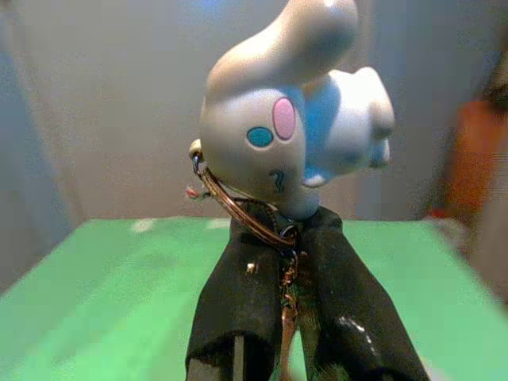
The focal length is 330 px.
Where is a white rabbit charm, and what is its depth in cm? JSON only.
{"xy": [289, 110], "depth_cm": 7.2}
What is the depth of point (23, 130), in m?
0.83
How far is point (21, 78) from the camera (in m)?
0.80
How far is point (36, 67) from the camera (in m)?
0.79
